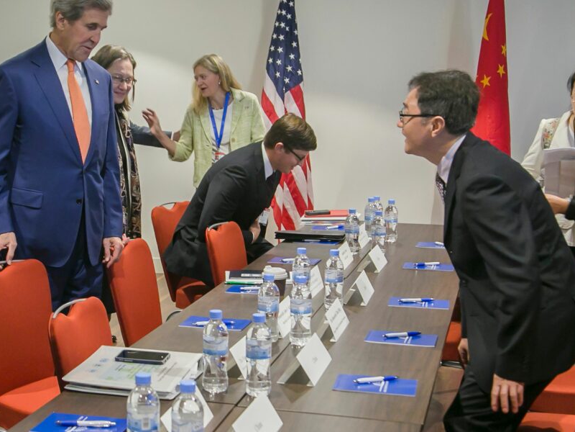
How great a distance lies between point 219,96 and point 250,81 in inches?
46.3

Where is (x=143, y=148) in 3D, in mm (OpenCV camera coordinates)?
(-1235, -576, 6347)

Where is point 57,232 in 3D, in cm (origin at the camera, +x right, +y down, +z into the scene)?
(-95, 7, 306)

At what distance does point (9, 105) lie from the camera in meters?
2.87

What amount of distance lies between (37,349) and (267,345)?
1066mm

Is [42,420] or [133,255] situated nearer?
[42,420]

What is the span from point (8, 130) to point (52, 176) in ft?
0.82

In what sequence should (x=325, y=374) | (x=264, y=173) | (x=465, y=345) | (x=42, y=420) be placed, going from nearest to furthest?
(x=42, y=420)
(x=325, y=374)
(x=465, y=345)
(x=264, y=173)

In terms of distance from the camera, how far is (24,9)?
243 inches

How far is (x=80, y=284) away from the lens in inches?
126

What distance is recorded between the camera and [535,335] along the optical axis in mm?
2020

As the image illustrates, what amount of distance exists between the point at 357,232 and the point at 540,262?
6.38 feet

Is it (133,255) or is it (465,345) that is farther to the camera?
(133,255)

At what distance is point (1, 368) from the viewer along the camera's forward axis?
8.07 feet

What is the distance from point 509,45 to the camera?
592cm

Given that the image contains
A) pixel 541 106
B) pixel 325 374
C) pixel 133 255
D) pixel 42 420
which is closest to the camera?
pixel 42 420

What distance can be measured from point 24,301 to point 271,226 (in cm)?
403

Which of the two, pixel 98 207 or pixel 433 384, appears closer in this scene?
pixel 433 384

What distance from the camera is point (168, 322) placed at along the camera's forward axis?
102 inches

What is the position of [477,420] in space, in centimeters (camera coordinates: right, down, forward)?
(55, 59, 214)

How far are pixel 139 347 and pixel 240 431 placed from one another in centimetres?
81

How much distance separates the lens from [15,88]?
2.89 meters

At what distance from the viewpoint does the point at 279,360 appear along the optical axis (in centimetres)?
222
